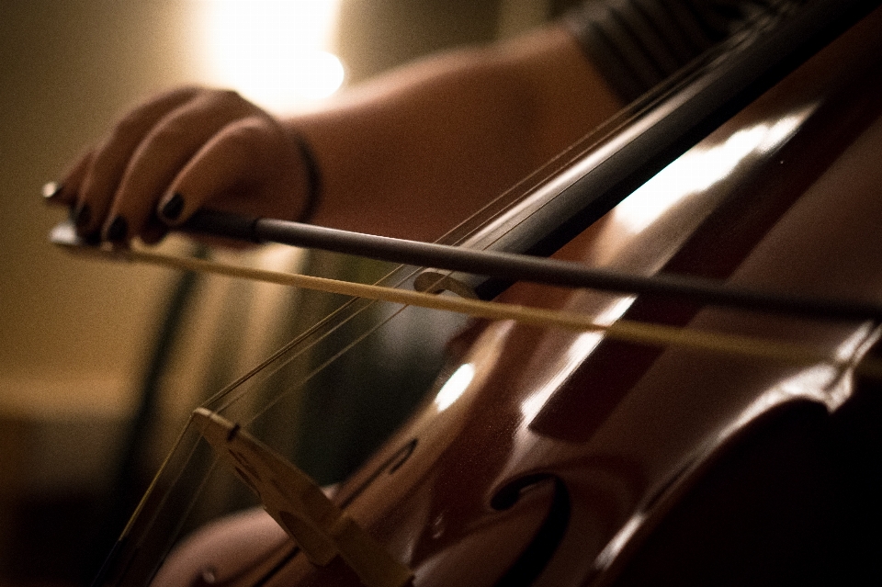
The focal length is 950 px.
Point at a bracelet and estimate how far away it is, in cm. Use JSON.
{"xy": [310, 177], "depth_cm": 60.4}
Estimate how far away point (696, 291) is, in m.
0.337
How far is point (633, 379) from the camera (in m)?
0.381
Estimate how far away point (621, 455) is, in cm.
36.5
